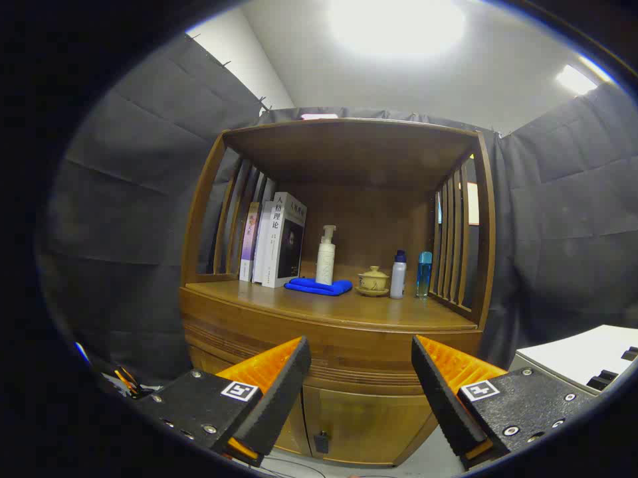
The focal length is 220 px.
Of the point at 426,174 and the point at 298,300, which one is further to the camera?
the point at 426,174

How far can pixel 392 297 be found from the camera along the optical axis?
0.49m

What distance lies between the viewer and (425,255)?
510 millimetres

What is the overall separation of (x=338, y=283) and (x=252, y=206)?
33.6 centimetres

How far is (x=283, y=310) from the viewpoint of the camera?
329 mm

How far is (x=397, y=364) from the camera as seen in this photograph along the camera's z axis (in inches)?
9.80

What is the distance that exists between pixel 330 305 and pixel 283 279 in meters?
0.21

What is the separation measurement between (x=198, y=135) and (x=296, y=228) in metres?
0.92

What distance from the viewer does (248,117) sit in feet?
4.09

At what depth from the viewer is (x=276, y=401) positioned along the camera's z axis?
0.07 meters

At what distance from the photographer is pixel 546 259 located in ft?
1.95

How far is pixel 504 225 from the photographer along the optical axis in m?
0.90

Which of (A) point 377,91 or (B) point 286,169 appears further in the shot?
(A) point 377,91

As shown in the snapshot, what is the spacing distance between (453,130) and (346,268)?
1.701 feet

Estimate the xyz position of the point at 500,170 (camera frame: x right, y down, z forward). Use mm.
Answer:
(1080, -513, 927)

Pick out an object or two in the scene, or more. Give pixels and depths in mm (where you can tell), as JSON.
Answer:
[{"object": "white pump bottle", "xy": [325, 256], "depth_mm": 570}, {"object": "blue bottle", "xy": [425, 273], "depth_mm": 506}, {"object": "small lidded cup", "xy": [373, 281], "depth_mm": 511}, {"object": "small dark latch", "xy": [323, 442]}, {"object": "folded blue cloth", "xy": [318, 286], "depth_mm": 507}, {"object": "ribbed horizontal band", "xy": [355, 368]}]

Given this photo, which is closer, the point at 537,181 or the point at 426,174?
the point at 426,174

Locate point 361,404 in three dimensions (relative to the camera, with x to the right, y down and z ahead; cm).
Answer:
(5.0, 31.1, 25.1)
